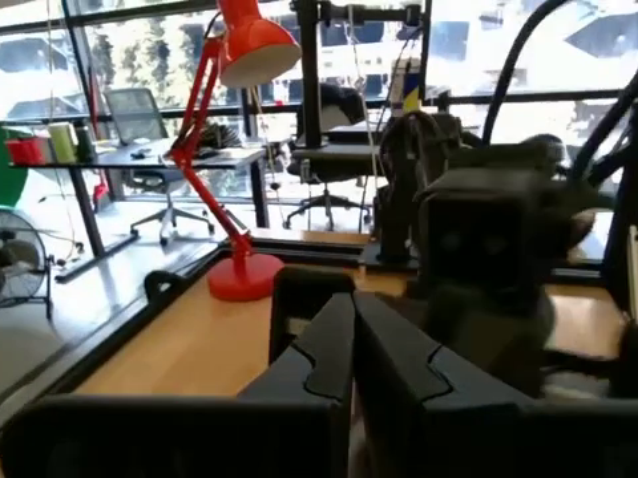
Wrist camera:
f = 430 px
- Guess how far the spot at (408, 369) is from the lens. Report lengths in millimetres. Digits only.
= 68
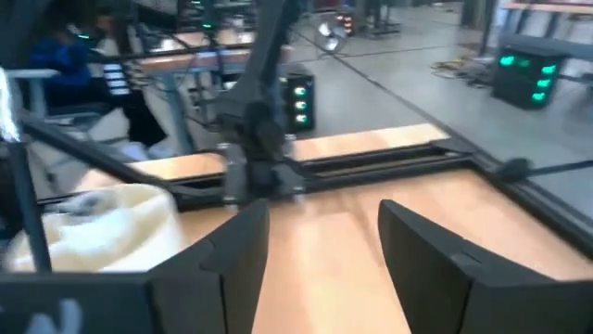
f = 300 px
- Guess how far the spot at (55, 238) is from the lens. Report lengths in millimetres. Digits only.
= 291
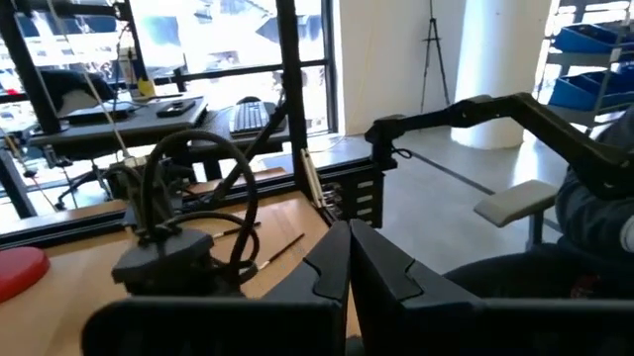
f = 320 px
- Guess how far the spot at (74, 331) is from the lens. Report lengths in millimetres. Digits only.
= 464
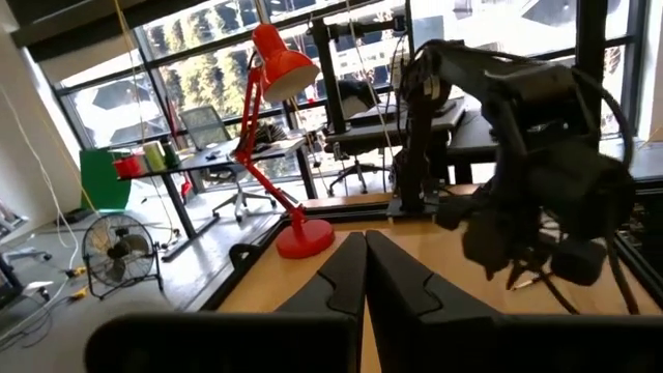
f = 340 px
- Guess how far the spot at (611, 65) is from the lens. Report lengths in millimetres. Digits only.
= 2877
